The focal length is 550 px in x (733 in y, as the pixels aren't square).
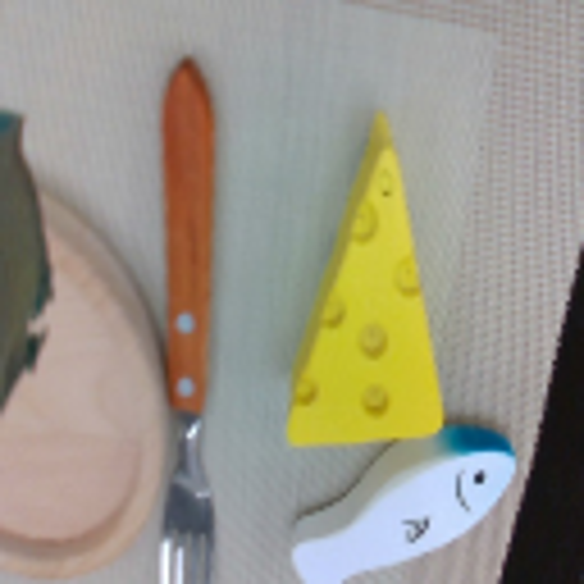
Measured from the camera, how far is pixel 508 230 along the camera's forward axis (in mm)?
172

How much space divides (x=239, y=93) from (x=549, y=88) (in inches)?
3.49

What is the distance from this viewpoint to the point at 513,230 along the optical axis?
0.565ft

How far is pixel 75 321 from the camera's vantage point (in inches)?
7.08

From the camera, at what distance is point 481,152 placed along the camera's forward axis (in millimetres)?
165

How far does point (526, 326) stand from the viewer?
0.597 feet

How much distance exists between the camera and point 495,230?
172 mm

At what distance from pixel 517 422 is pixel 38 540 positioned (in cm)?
17.7

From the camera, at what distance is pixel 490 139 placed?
0.164 metres

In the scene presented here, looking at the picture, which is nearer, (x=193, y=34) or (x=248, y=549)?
(x=193, y=34)

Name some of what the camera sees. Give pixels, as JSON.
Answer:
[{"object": "white fish", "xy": [412, 513]}, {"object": "orange handle", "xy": [184, 230]}, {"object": "round wooden board", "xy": [79, 399]}, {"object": "yellow holed cheese wedge", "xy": [371, 307]}]

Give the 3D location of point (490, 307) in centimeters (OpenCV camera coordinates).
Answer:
(6.4, 0.3, 18.0)

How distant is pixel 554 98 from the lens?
0.161 metres

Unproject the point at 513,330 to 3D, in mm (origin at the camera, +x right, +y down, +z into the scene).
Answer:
(72, 8, 183)

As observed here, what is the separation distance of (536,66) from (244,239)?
0.301ft

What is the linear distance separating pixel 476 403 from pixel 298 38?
0.107 m
